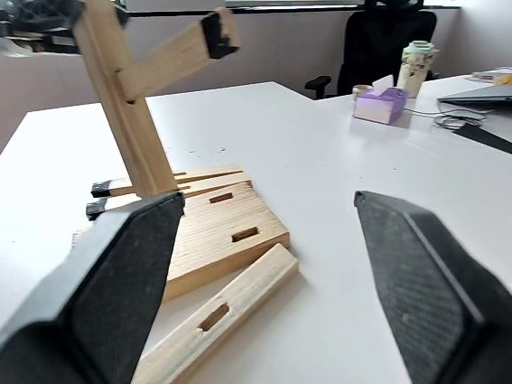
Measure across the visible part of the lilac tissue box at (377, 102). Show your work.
Physical size ≈ 12.3 cm
Edge pixels: (357, 98), (404, 108)
Size in the image = sqrt((404 - 357)^2 + (108 - 98)^2) = 48 px
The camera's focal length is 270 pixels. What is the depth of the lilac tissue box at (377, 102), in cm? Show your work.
Depth = focal length * physical size / size in the image = 270 * 12.3 / 48 = 69.2 cm
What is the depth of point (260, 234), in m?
0.327
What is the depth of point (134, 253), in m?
0.072
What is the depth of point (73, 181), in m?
0.473
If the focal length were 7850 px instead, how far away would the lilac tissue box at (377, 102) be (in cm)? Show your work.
Depth = focal length * physical size / size in the image = 7850 * 12.3 / 48 = 2011.6 cm
